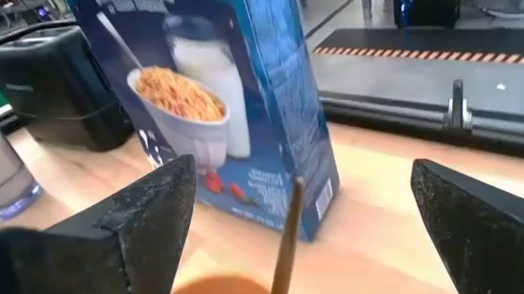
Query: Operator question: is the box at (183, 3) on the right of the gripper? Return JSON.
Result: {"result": false}
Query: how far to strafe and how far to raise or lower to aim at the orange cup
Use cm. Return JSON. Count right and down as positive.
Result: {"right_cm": -4.0, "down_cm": 6.7}
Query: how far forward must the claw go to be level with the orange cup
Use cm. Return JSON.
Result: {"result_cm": 1.5}
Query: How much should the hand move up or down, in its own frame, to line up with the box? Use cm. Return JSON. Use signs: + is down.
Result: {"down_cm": -5.2}
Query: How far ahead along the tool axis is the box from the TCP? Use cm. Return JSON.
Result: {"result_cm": 10.4}
